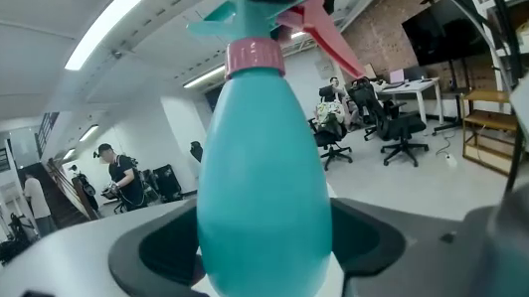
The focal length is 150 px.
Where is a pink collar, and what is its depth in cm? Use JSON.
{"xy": [255, 58], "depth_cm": 6.8}
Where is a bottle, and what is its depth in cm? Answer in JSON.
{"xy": [264, 192], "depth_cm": 5.6}
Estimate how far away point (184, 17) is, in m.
1.90
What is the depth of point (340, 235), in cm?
6.2
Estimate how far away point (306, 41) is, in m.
4.68
